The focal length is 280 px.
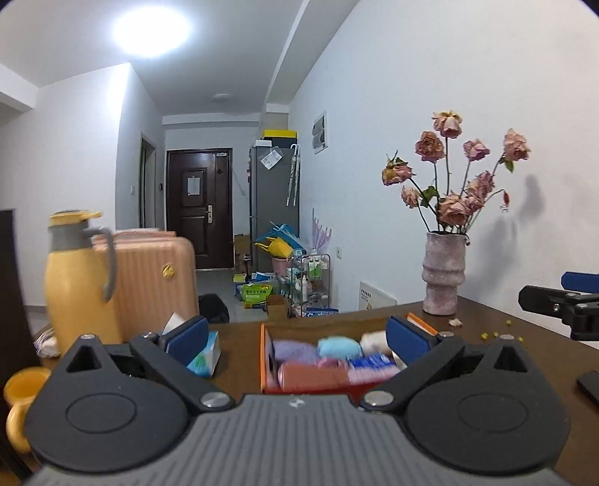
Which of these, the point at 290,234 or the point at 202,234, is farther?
the point at 202,234

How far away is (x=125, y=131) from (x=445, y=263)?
3093mm

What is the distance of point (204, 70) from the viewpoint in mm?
2661

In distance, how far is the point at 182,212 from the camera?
14.715ft

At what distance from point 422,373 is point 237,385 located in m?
0.443

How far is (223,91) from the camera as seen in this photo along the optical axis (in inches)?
129.93

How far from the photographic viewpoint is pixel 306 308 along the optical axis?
2288 mm

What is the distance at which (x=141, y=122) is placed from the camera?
285.9cm

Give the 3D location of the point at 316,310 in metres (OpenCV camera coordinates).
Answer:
(0.139, 0.490, 2.214)

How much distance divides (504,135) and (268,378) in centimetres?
92.1

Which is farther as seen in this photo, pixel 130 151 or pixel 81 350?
pixel 130 151

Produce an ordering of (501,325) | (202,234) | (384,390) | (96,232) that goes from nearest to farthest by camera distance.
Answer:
(384,390), (96,232), (501,325), (202,234)

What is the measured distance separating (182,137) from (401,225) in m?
4.317

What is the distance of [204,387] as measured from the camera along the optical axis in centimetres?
6.4

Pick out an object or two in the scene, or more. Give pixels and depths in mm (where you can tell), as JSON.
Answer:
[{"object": "tissue pack", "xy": [204, 353]}, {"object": "light blue plush", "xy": [339, 346], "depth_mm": 508}, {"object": "purple cloth", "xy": [294, 350], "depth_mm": 502}, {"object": "blue packet", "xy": [371, 362], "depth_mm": 467}, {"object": "yellow thermos", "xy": [81, 284], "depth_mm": 350}, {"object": "pink suitcase", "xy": [154, 277], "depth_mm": 525}]

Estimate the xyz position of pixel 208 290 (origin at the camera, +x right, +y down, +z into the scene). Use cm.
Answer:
(-119.6, 54.1, 356.1)

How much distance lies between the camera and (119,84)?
208.2 centimetres

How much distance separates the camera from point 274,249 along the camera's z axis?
286.9 centimetres
